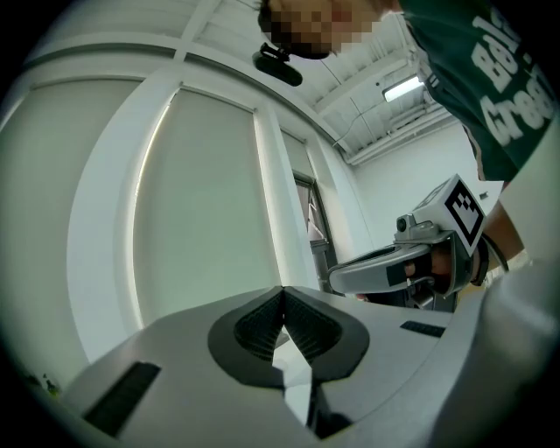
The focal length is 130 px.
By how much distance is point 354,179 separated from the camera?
2212mm

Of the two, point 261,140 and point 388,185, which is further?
point 388,185

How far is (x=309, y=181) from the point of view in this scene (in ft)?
4.960

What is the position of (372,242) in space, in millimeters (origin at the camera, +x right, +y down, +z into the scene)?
(1416, 298, 1829)

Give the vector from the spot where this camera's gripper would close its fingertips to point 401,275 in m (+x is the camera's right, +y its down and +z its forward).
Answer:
(0.094, -0.009, -0.024)

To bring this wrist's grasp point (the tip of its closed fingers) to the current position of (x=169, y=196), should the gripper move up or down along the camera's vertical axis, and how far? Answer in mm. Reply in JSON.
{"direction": "up", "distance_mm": 186}

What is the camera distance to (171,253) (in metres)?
0.470

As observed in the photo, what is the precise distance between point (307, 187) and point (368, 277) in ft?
5.135

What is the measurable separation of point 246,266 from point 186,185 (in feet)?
1.735

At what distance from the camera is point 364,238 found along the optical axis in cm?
160.6

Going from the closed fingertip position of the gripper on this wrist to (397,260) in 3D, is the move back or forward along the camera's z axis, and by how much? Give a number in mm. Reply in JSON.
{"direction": "back", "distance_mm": 20}

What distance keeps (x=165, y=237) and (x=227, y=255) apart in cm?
30.5

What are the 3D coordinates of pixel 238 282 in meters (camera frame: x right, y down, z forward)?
(-0.220, 0.296, 0.620)

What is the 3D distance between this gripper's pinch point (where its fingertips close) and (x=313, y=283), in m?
0.682

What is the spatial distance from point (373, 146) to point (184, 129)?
2.678 m

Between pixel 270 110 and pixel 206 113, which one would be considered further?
pixel 270 110

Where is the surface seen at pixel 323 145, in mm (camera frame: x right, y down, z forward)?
(564, -1068, 1607)

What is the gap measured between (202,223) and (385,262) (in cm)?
69.6

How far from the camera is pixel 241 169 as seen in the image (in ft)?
2.751

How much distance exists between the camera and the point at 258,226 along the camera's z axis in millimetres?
799

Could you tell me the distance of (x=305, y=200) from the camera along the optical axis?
5.127 ft

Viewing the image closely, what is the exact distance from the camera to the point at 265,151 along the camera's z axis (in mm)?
933

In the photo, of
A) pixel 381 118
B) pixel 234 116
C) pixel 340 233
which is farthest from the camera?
pixel 381 118

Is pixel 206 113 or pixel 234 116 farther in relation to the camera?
pixel 234 116

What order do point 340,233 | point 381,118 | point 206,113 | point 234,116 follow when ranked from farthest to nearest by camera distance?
point 381,118, point 340,233, point 234,116, point 206,113

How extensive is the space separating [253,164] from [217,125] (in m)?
0.425

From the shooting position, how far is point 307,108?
1260 millimetres
